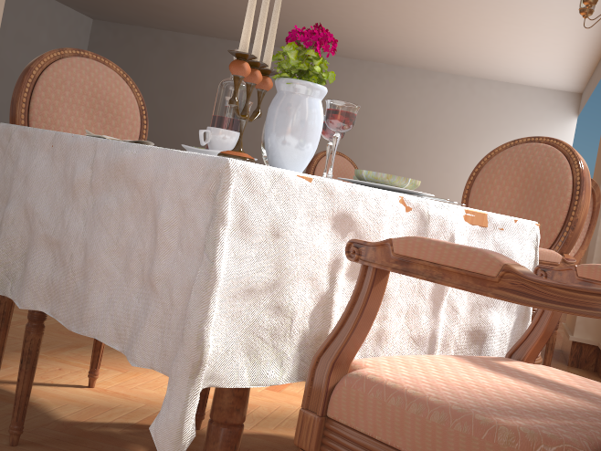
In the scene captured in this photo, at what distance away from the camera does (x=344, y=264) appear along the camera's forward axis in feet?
4.02

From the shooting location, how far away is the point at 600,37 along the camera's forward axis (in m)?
12.8

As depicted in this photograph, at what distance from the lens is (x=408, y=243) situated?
101 cm

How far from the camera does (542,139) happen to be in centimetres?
224

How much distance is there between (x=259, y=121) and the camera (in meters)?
19.8

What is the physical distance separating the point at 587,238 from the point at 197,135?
1740cm

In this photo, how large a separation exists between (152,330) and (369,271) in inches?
12.4

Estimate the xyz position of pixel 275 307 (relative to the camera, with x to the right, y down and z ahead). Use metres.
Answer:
(-0.03, 0.11, 1.15)

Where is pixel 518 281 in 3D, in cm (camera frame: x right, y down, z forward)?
(24, 6, 89)

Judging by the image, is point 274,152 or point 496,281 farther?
point 274,152

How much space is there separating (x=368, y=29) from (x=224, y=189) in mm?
15112

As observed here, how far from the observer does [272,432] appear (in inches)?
87.0

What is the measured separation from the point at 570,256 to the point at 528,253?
22.1 inches

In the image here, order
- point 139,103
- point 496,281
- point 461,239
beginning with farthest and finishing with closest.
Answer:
point 139,103 > point 461,239 > point 496,281

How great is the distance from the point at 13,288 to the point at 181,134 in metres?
19.1

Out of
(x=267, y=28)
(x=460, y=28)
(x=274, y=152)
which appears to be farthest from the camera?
(x=267, y=28)

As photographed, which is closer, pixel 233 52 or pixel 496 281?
pixel 496 281

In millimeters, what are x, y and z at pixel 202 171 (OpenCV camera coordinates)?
(-132, -74, 1109)

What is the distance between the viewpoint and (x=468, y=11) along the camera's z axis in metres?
12.8

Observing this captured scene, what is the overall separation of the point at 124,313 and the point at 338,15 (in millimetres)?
14301

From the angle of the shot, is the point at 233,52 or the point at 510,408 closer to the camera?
the point at 510,408

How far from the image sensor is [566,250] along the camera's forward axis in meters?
2.09

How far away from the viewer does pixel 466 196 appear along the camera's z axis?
232 cm
